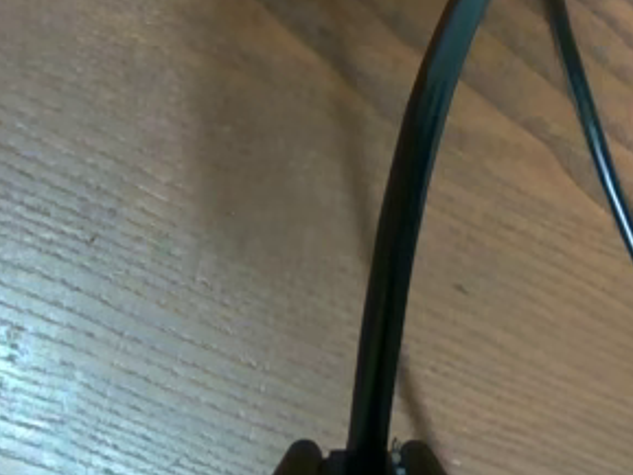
the depth at pixel [323, 257]?
Answer:
19.5 cm.
Compared with pixel [244, 248], is pixel [564, 443] farther from the camera? Yes or no?
Answer:
Yes.
Is pixel [485, 47] less than 10 cm from the camera? Yes or no?
Answer:
No.
How far is pixel [108, 443] from where the picture was taken?
Answer:
19.2 cm.
Who is nearer to the camera, pixel [58, 209] or pixel [570, 386]?
Answer:
Pixel [58, 209].
